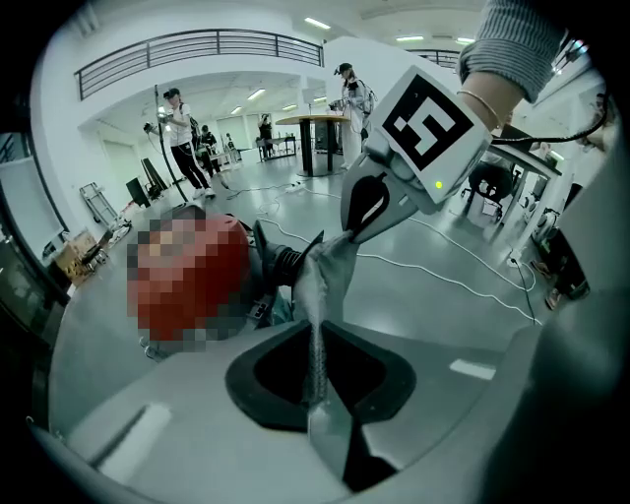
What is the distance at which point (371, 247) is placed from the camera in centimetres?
78.4

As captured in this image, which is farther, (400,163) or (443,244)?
(443,244)

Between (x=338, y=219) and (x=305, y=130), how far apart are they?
4.711ft

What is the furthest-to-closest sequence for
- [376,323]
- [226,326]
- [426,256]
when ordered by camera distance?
1. [426,256]
2. [376,323]
3. [226,326]

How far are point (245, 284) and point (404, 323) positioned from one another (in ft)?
1.82

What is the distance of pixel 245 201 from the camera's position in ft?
4.61

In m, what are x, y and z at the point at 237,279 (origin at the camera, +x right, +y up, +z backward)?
(-0.100, -0.039, -0.179)

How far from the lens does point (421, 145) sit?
0.308 ft

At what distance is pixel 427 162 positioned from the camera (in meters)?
0.10

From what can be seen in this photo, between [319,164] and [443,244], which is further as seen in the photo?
[319,164]

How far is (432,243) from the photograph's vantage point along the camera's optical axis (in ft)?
2.56

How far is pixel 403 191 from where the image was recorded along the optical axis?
14.1 centimetres

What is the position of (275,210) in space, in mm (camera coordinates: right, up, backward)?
(-326, 324, -1185)

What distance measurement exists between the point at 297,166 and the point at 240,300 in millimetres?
2844

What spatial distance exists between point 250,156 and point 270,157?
1.47 metres

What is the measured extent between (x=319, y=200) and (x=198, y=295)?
1256mm

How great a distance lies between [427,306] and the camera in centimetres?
49.8

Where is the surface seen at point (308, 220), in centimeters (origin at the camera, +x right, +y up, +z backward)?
(-4.2, 19.7, -101.9)

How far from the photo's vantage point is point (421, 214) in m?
1.05

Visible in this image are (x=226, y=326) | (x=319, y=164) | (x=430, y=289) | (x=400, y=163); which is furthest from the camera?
(x=319, y=164)

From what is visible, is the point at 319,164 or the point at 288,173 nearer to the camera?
the point at 288,173

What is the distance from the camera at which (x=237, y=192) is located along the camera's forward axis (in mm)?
1663

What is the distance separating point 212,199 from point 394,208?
210.4 centimetres
